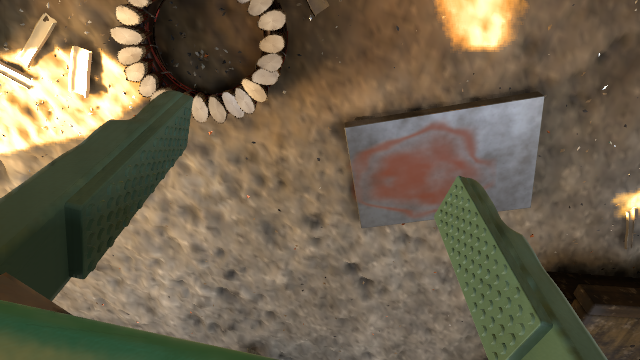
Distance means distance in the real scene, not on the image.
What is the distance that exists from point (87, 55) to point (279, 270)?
0.899 ft

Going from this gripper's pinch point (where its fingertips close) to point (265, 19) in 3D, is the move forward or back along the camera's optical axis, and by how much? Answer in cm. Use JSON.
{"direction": "forward", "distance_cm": 10.5}

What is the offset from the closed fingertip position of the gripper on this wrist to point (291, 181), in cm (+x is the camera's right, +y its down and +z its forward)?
(-2.9, 0.9, 20.9)

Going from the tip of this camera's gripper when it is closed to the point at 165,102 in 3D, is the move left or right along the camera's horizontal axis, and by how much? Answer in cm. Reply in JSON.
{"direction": "left", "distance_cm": 5.2}

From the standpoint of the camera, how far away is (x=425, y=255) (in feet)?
1.314

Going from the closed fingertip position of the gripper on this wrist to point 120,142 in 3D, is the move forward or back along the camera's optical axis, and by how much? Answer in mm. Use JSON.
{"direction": "back", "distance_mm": 50}

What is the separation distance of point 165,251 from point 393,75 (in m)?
0.306

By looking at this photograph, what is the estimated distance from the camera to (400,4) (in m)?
0.272

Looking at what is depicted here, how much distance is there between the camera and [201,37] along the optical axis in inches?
11.37

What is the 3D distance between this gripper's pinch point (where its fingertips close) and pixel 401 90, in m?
0.185

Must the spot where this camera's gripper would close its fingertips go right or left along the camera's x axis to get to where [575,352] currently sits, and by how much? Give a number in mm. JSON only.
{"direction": "right", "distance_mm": 55}

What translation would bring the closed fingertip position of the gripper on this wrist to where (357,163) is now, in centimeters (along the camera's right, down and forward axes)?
(3.2, -0.7, 18.3)

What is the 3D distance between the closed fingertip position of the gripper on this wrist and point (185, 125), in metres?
0.053

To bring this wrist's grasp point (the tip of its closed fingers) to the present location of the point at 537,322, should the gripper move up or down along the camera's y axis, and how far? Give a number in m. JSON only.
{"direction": "down", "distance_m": 0.041}

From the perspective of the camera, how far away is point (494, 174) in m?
0.330

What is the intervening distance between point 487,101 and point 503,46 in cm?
4.3

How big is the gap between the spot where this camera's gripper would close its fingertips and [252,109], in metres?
0.157

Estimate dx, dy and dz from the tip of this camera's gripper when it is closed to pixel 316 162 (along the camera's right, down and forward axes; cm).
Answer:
(-0.5, -0.9, 20.0)

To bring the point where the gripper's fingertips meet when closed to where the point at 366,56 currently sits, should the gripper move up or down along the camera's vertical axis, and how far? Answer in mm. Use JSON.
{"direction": "up", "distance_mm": 91}

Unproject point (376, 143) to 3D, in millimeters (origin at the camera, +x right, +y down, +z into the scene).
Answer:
(49, -31, 318)
